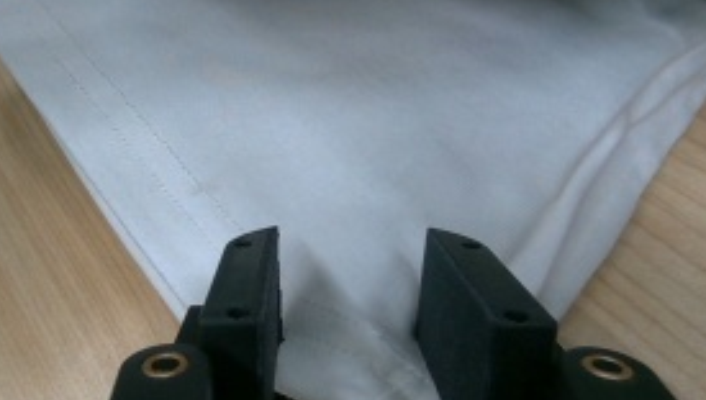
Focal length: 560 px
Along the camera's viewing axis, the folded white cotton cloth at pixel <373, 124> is 148 mm out.
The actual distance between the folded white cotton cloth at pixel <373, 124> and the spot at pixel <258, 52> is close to 51 mm.
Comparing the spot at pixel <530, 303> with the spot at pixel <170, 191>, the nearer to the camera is the spot at pixel <530, 303>.
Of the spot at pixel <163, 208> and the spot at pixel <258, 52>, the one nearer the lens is the spot at pixel <163, 208>.
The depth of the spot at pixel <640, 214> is 134 mm.
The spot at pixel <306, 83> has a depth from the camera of 165 mm.
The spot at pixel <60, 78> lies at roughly 180 mm from the camera.
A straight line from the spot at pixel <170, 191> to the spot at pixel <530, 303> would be 105 mm long.
